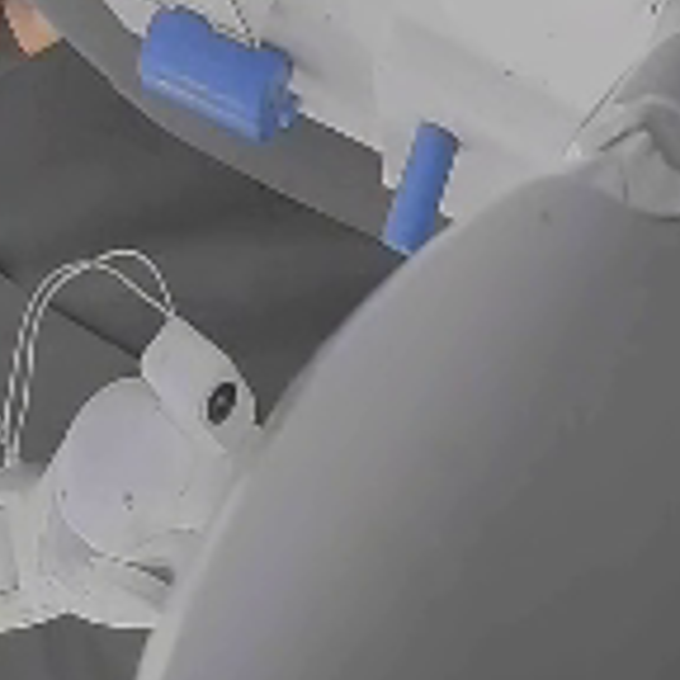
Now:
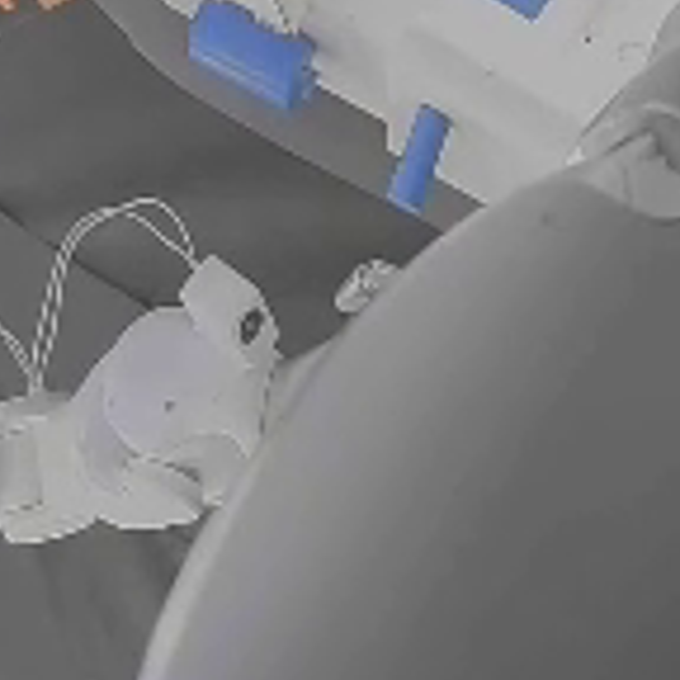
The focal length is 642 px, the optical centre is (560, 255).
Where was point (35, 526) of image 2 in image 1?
[9, 613]
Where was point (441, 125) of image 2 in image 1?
[447, 147]
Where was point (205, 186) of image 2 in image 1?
[197, 234]
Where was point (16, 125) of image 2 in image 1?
[1, 176]
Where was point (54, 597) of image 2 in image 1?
[53, 664]
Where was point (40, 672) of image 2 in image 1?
out of view
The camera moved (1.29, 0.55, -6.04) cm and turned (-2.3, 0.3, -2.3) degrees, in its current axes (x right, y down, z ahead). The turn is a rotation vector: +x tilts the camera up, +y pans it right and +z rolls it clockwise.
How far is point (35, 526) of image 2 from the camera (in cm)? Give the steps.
In image 1: (9, 613)
Lens distortion: too large to triangulate
Estimated depth ≈ 44.9 cm
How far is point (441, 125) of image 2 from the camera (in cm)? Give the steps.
In image 1: (447, 147)
Lens distortion: too large to triangulate
Estimated depth ≈ 26.5 cm
